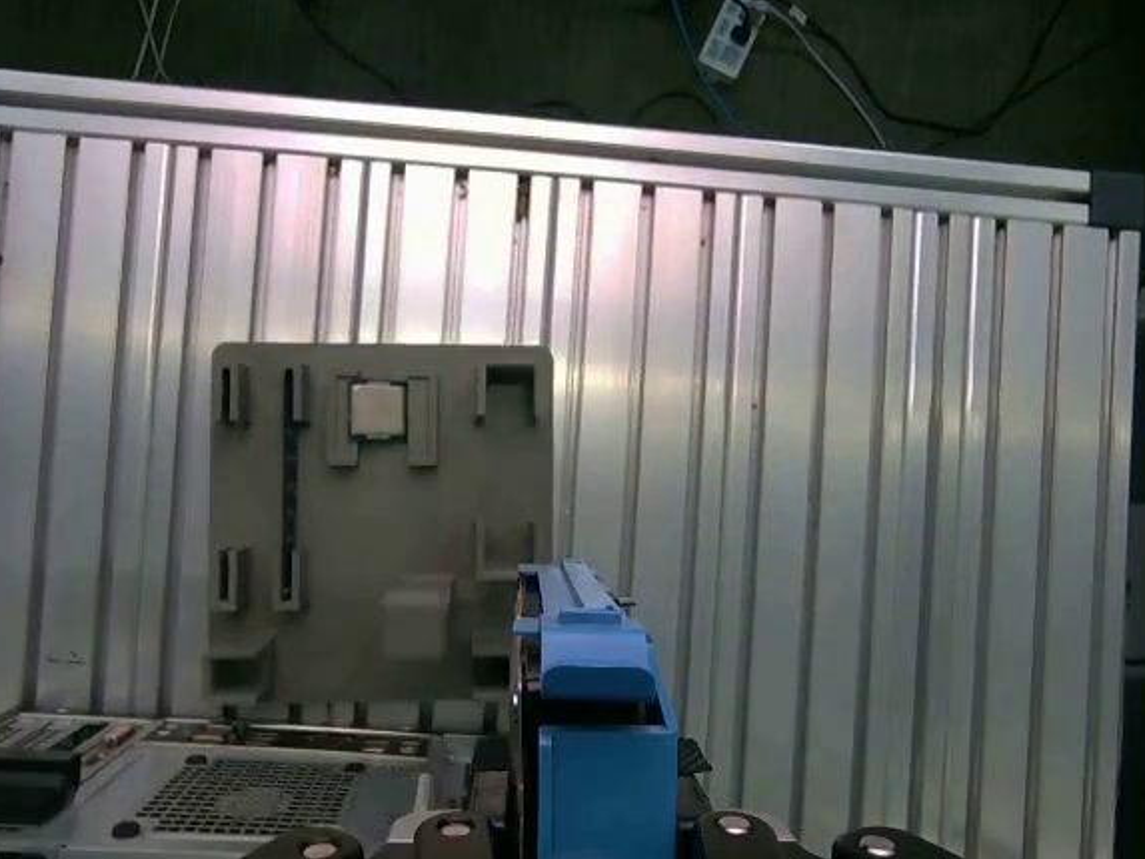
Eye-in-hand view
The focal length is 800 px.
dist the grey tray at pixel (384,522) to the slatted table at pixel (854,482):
30.2 cm
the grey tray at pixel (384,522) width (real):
20.6 cm
